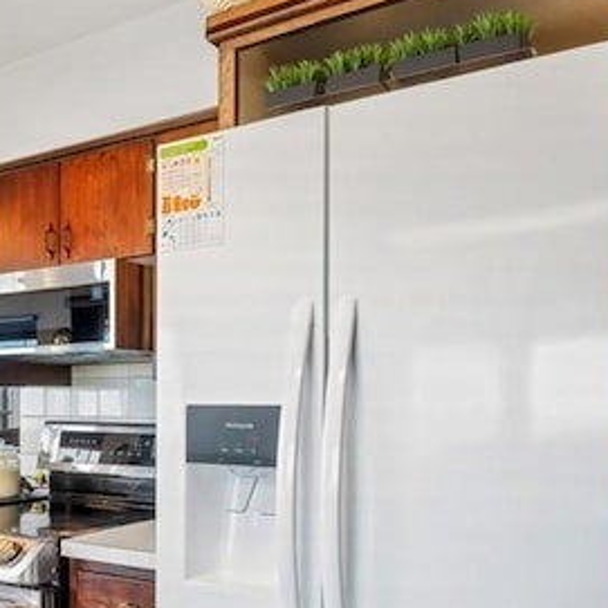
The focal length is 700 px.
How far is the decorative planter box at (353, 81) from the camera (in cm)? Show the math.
Opposite edges: (324, 91), (383, 75)
Physical span ≈ 12.8 cm
Span in pixels = sqrt((383 - 324)^2 + (91 - 75)^2) = 61 px
Depth = focal length * physical span / span in pixels = 700 * 12.8 / 61 = 146.9 cm
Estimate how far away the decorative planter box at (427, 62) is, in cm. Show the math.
Opposite edges: (390, 73), (457, 57)
Physical span ≈ 13.7 cm
Span in pixels = sqrt((457 - 390)^2 + (73 - 57)^2) = 69 px
Depth = focal length * physical span / span in pixels = 700 * 13.7 / 69 = 139.0 cm
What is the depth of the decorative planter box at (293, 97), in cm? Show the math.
Opposite edges: (264, 104), (321, 90)
Physical span ≈ 12.9 cm
Span in pixels = sqrt((321 - 264)^2 + (104 - 90)^2) = 59 px
Depth = focal length * physical span / span in pixels = 700 * 12.9 / 59 = 153.1 cm
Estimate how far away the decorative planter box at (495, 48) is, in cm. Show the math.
Opposite edges: (458, 57), (532, 44)
Physical span ≈ 14.2 cm
Span in pixels = sqrt((532 - 458)^2 + (57 - 44)^2) = 75 px
Depth = focal length * physical span / span in pixels = 700 * 14.2 / 75 = 132.5 cm
